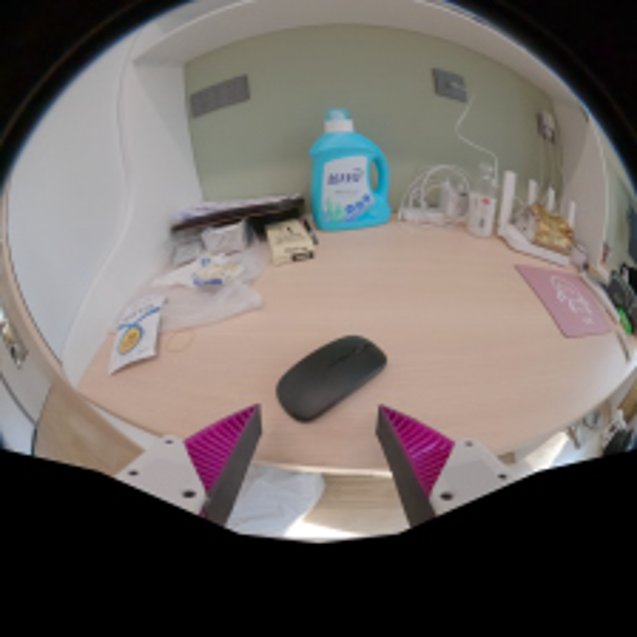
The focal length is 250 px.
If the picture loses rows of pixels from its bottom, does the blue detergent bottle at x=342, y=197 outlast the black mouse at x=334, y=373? yes
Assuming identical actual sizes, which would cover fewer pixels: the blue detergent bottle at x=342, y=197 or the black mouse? the blue detergent bottle
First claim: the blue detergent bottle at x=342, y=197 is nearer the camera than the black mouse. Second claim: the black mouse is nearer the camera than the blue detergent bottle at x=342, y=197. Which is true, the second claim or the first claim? the second claim
